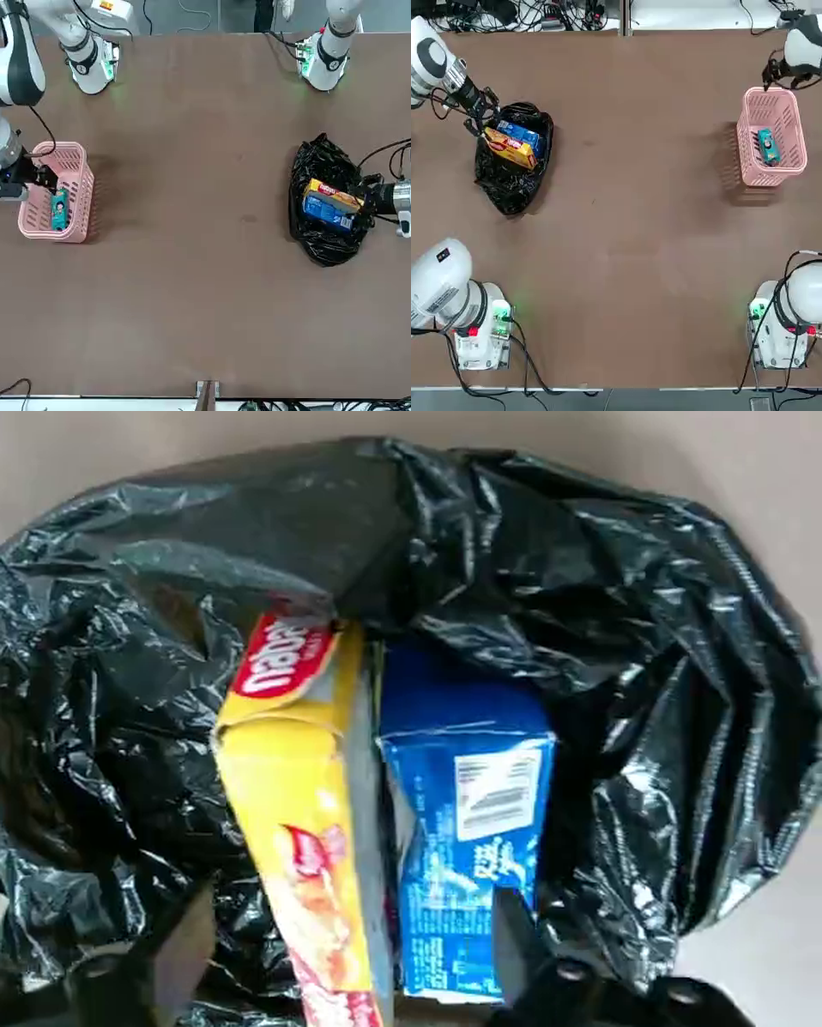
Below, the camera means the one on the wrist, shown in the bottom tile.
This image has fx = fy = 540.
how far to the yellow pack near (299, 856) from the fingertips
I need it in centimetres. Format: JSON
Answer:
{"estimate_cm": 2.3}
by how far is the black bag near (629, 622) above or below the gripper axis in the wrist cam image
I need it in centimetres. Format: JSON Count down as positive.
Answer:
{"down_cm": -8.0}
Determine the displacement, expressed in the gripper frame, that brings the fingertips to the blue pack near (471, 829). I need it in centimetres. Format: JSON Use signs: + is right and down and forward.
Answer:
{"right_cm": 3.8, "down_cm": -1.3, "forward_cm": 2.6}
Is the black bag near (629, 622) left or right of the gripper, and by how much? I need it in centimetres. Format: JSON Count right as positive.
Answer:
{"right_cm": 8.0}
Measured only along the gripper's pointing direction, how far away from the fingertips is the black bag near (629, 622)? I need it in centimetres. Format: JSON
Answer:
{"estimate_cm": 1.1}
